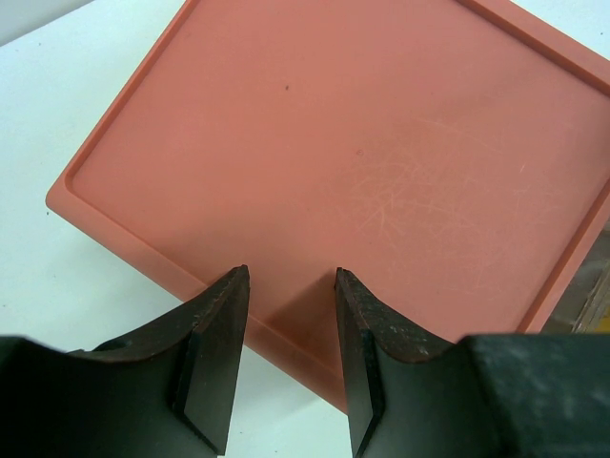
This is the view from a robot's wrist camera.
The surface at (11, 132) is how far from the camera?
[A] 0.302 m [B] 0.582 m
A
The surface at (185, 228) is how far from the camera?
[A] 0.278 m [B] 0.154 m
B
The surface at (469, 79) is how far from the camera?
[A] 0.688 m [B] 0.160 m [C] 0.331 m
B
